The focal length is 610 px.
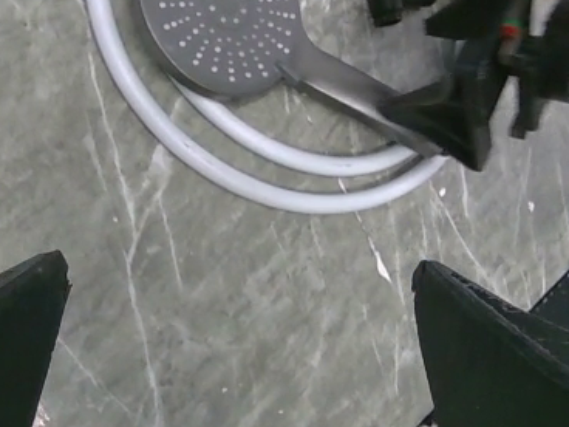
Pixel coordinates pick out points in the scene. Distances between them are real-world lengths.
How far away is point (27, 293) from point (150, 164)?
24.9 centimetres

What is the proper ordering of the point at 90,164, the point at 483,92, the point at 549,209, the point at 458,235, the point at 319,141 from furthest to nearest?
the point at 549,209
the point at 458,235
the point at 319,141
the point at 90,164
the point at 483,92

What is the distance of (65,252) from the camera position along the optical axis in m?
0.338

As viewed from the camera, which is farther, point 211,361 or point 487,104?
point 211,361

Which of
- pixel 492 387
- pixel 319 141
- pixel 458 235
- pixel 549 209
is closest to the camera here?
pixel 492 387

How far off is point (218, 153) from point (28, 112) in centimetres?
11.8

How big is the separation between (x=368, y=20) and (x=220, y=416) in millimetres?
308

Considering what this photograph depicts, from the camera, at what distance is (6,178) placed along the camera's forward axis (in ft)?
1.065

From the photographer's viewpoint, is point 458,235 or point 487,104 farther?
point 458,235

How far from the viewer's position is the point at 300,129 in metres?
0.426

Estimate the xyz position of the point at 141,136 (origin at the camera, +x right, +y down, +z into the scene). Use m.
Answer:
(-0.087, -0.047, 0.366)

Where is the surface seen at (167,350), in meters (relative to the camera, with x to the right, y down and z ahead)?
(-0.070, 0.082, 0.364)

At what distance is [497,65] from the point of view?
1.039 feet

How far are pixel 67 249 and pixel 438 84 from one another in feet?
0.769

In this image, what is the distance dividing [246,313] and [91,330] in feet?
0.325

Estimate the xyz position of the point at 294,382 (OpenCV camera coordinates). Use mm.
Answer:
(6, 113, 406)

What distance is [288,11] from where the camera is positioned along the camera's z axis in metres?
0.399

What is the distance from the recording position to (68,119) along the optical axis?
34.4cm

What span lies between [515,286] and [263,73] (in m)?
0.294

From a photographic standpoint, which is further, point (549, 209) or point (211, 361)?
point (549, 209)

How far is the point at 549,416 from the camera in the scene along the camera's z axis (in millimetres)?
80

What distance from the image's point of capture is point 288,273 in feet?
1.348

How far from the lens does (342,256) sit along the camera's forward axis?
435mm
